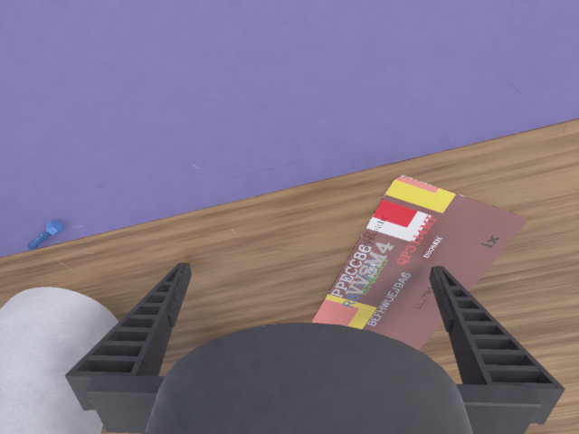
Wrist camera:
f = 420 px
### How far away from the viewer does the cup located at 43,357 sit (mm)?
148

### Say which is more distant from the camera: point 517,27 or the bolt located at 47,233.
bolt located at 47,233

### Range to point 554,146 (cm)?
13.8

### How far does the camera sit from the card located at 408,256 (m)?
0.164

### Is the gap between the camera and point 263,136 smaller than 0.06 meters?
No.

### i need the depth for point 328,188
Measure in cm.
14.8

